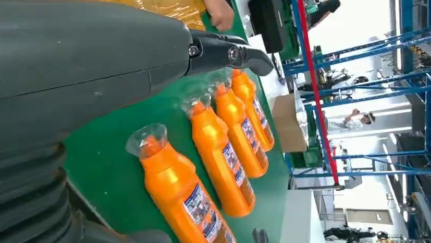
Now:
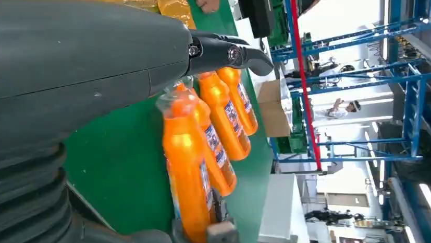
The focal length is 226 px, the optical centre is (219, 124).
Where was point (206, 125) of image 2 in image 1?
[223, 143]
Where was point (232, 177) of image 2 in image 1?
[251, 196]
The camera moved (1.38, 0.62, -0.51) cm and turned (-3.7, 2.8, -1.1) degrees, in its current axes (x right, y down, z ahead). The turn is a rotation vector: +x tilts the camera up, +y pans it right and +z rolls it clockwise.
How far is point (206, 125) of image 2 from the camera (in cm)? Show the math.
Same point in image 1: (223, 143)
Lens distortion: small
Corrected for the turn = (223, 143) rotated by (3.7, -2.8, 1.1) degrees = (212, 128)
Shift in x = 212 - 206 = 6 px, too small to triangulate
Depth by eye ≈ 44.3 cm
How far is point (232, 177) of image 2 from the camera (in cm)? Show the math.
Same point in image 1: (251, 196)
Lens distortion: small
Corrected for the turn = (251, 196) rotated by (3.7, -2.8, 1.1) degrees = (238, 180)
Shift in x = 238 - 232 = 6 px, too small to triangulate
Depth by eye ≈ 51.2 cm
